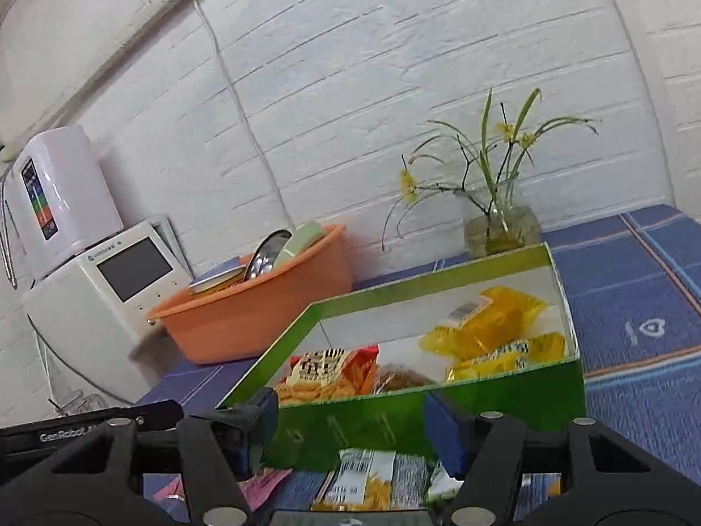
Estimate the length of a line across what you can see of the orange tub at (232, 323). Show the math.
True size ≈ 30.9 cm
Opposite edges: (176, 342), (348, 265)
Size in pixels = √((348 − 176)² + (342 − 265)²) = 188 px
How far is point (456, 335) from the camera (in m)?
0.328
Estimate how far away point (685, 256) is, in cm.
36.9
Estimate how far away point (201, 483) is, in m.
0.065
